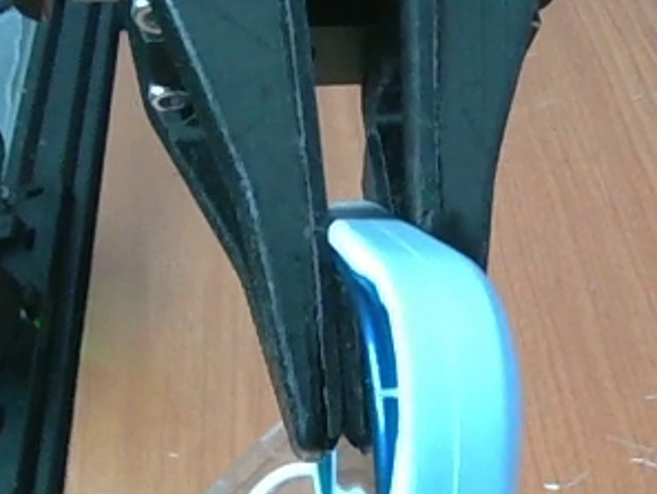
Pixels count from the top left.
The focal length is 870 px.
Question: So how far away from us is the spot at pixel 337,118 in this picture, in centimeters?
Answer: Approximately 47.9 cm.

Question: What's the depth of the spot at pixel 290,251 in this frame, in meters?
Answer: The spot at pixel 290,251 sits about 0.103 m away.

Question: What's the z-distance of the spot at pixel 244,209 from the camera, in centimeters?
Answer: It's 10.6 cm away.

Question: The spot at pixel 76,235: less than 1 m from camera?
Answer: yes

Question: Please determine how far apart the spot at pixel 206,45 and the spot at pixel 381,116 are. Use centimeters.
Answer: It comes to 4.2 cm.

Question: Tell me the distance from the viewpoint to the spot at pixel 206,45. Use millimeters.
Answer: Roughly 103 mm from the viewpoint.

